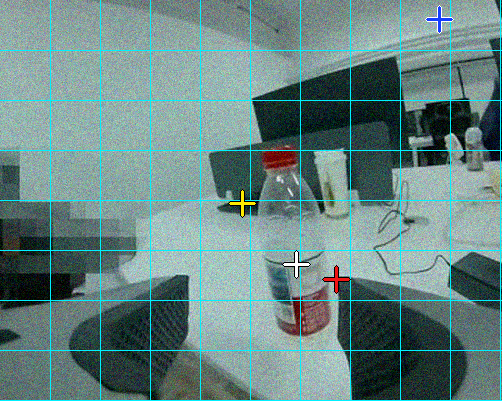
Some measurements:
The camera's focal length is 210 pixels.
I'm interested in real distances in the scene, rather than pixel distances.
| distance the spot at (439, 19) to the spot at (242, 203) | 3.46 meters. |
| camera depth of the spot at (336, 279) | 0.34 meters. |
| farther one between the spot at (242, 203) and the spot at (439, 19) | The spot at (439, 19). |
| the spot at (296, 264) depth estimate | 0.18 meters. |
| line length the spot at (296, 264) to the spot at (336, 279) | 0.20 meters. |
